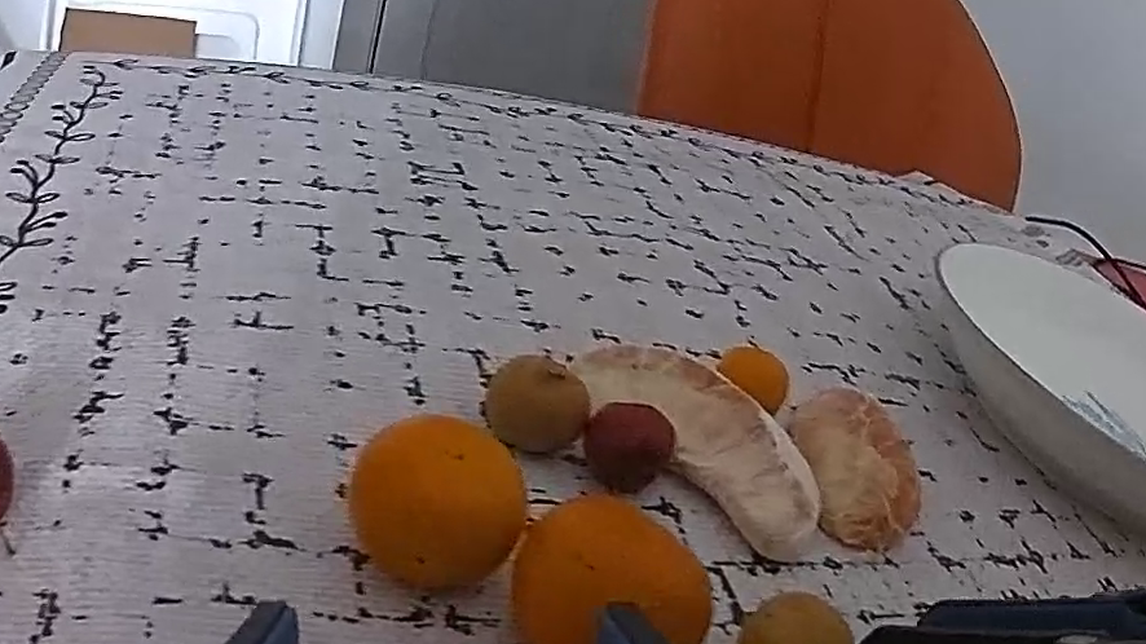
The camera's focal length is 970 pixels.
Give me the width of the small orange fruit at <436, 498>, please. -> 3.8 centimeters
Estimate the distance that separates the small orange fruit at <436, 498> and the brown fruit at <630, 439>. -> 7.2 centimeters
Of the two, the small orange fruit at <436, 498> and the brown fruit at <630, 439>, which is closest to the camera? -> The small orange fruit
